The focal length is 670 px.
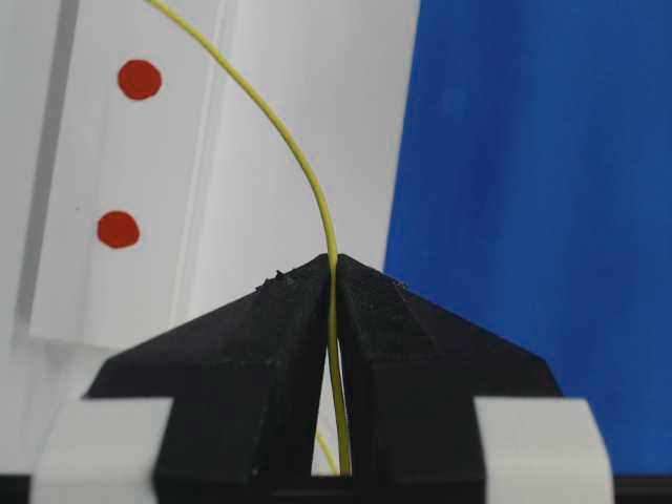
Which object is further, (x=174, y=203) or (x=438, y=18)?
(x=438, y=18)

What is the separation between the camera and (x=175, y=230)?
0.885 ft

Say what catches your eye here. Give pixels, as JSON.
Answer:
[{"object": "solder", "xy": [306, 169]}]

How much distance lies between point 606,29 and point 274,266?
0.19 metres

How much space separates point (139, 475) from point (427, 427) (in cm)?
2.9

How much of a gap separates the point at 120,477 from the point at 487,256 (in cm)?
26.2

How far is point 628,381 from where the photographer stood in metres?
0.31

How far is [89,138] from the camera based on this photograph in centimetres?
26.5

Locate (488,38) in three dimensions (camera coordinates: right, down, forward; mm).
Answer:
(75, -95, 302)

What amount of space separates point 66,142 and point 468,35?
18.0cm

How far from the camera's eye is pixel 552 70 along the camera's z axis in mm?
305

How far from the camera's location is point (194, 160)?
0.27 metres

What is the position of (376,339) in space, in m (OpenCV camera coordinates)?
(0.007, 0.012, 0.089)

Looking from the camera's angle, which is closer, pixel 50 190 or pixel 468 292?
pixel 50 190

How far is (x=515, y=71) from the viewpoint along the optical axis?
30.4 cm

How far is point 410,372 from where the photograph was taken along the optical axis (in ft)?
0.25

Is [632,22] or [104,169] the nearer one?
[104,169]

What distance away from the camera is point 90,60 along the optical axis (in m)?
0.26
